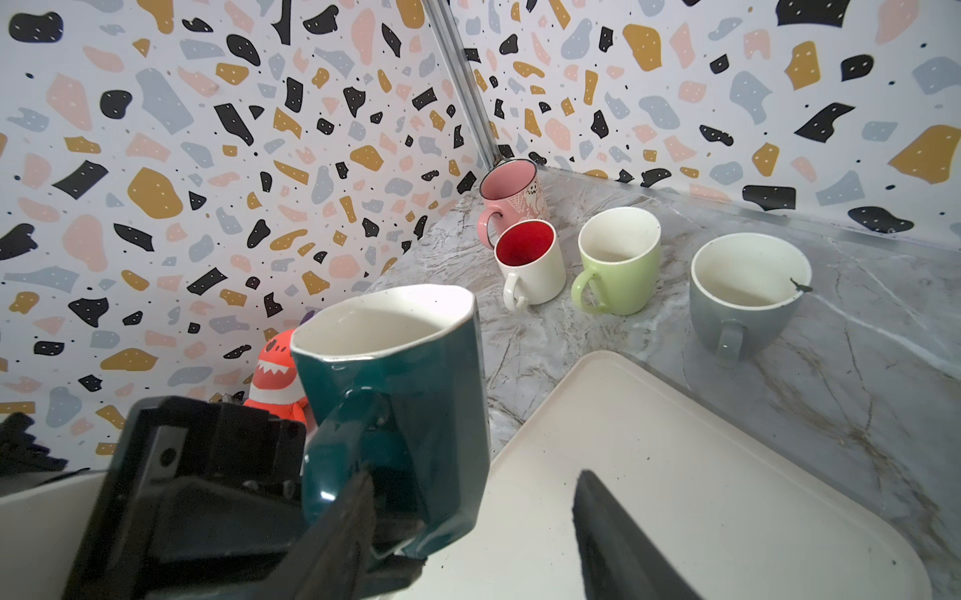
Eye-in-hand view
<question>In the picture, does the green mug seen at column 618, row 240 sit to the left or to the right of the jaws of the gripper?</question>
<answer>right</answer>
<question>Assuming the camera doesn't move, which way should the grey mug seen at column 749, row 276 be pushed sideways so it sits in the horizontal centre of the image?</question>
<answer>left</answer>
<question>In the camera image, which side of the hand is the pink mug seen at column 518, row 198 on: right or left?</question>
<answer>right</answer>
